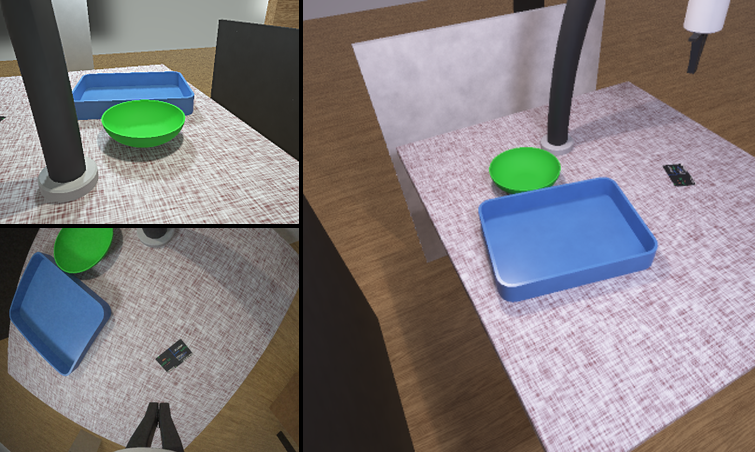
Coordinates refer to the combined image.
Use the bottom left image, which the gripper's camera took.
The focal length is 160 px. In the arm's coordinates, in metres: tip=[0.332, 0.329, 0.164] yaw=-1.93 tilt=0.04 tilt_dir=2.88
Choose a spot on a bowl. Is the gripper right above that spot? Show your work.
Bowl: at (83, 241)
Where the gripper would land: (164, 343)
Gap right in the picture ~ -0.220 m
Gap up in the picture ~ 0.284 m
Picture right, in the arm's axes = (cos(yaw), sin(yaw)) = (cos(-1.93), sin(-1.93)) = (-0.352, -0.936)
Picture up, in the arm's axes = (-sin(yaw), cos(yaw)) = (0.936, -0.352)
Move = gap right * picture right + gap up * picture up = -0.220 * (-0.352, -0.936) + 0.284 * (0.936, -0.352) = (0.343, 0.106) m
New position = tip + move = (0.332, 0.329) + (0.343, 0.106) = (0.675, 0.435) m
Length of the move = sqrt(0.343**2 + 0.106**2) = 0.359 m
Lined up (within 0.02 m)? 0.359 >= 0.02, so no
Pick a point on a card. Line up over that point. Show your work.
Card: at (174, 356)
Where the gripper would land: (164, 343)
Gap right in the picture ~ 0.026 m
Gap up in the picture ~ -0.034 m
Picture right, in the arm's axes = (cos(yaw), sin(yaw)) = (cos(-1.93), sin(-1.93)) = (-0.352, -0.936)
Picture up, in the arm's axes = (-sin(yaw), cos(yaw)) = (0.936, -0.352)
Move = gap right * picture right + gap up * picture up = 0.026 * (-0.352, -0.936) + (-0.034) * (0.936, -0.352) = (-0.041, -0.012) m
New position = tip + move = (0.332, 0.329) + (-0.041, -0.012) = (0.291, 0.317) m
Length of the move = sqrt((-0.041)**2 + (-0.012)**2) = 0.043 m
Lined up to begin with (within 0.02 m)? 0.043 >= 0.02, so no
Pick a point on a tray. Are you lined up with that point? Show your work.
Tray: at (57, 313)
Where the gripper would land: (164, 343)
Gap right in the picture ~ -0.309 m
Gap up in the picture ~ 0.092 m
Picture right, in the arm's axes = (cos(yaw), sin(yaw)) = (cos(-1.93), sin(-1.93)) = (-0.352, -0.936)
Picture up, in the arm's axes = (-sin(yaw), cos(yaw)) = (0.936, -0.352)
Move = gap right * picture right + gap up * picture up = -0.309 * (-0.352, -0.936) + 0.092 * (0.936, -0.352) = (0.195, 0.257) m
New position = tip + move = (0.332, 0.329) + (0.195, 0.257) = (0.527, 0.586) m
Length of the move = sqrt(0.195**2 + 0.257**2) = 0.323 m
Lined up (within 0.02 m)? 0.323 >= 0.02, so no
